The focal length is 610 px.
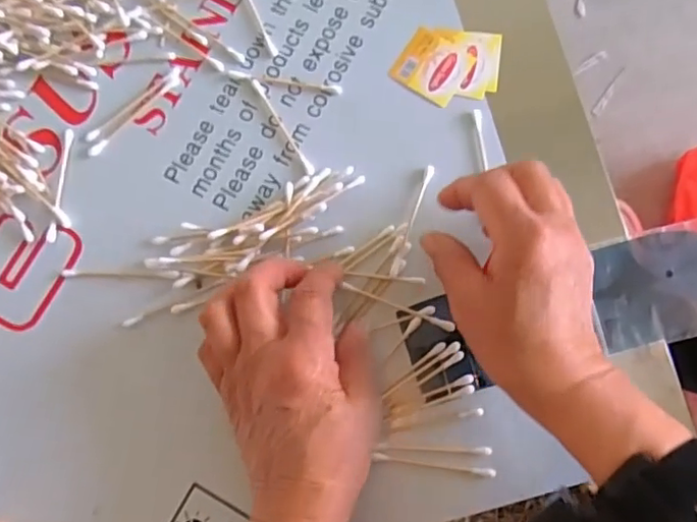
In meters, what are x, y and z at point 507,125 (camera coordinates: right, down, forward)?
(0.100, -0.085, 0.375)

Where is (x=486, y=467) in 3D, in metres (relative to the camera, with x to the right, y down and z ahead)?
(0.079, 0.119, 0.342)

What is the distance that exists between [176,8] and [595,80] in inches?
24.55

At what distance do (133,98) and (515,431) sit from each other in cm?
31.8

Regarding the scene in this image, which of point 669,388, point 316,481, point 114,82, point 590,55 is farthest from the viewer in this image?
point 590,55

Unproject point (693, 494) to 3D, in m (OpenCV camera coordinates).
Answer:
(0.139, 0.094, 0.230)

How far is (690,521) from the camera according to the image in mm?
228

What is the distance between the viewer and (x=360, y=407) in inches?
12.03

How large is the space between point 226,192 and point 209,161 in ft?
0.079

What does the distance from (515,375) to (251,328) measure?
0.134 metres

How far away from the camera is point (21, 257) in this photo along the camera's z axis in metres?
0.408

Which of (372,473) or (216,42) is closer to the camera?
(372,473)

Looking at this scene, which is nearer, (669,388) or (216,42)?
(669,388)

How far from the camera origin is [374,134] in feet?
1.261

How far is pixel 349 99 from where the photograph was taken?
393 millimetres

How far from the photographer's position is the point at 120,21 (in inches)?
16.54

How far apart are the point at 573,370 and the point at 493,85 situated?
7.72 inches

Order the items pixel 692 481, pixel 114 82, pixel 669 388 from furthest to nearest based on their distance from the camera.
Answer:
pixel 114 82
pixel 669 388
pixel 692 481

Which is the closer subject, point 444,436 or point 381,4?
point 444,436

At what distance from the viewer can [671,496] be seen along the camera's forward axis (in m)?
0.232

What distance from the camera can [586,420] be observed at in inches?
10.24

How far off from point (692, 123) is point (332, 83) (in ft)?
2.074

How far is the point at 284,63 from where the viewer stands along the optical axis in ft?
1.329
